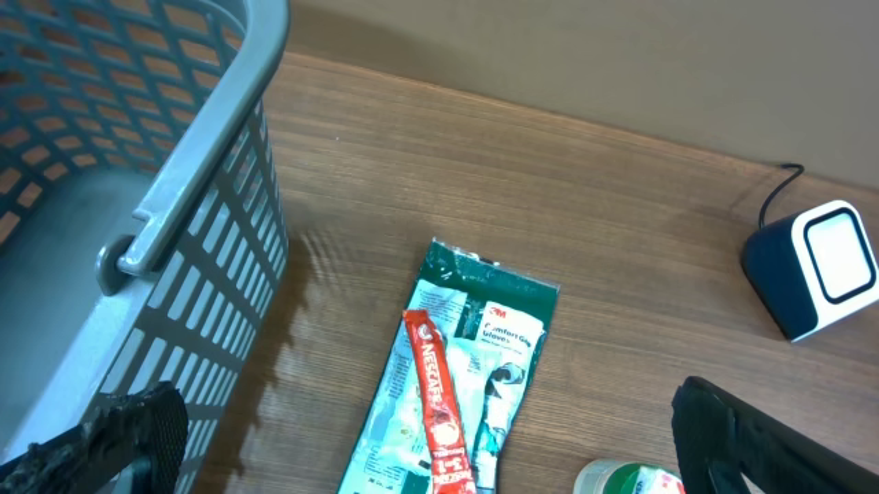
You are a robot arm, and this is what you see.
Determine the left-right offset of the grey plastic lattice basket at x=135, y=76 from the fingertips. [centimeters]
=> left by 24.1 centimeters
Tell me whether the jaws would still fall short of the grey plastic lattice basket at x=135, y=76 once pushed 60 centimeters along their axis. (yes/no)
=> no
